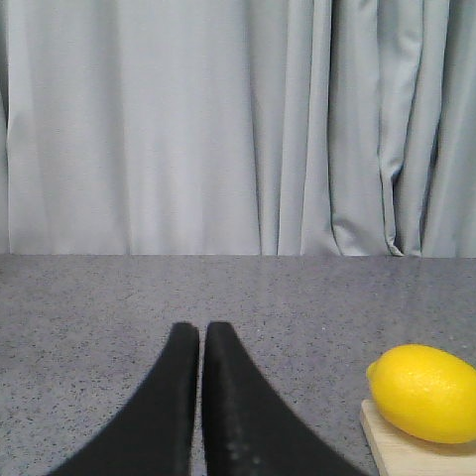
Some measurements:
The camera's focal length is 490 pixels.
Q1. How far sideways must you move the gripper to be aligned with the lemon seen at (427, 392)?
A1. right: 6.2 inches

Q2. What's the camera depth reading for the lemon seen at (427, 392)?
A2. 13.4 inches

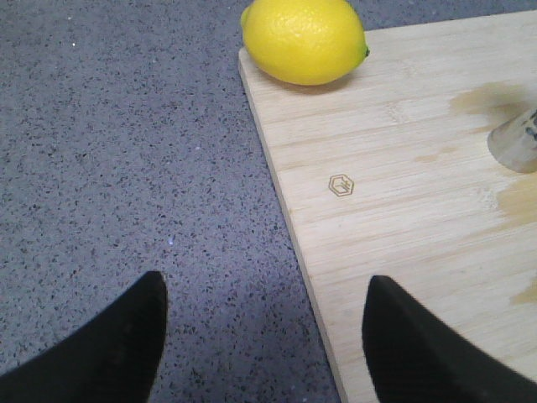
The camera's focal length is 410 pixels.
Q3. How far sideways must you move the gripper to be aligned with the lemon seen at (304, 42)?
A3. right: 1.0 inches

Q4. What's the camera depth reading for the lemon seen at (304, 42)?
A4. 10.4 inches

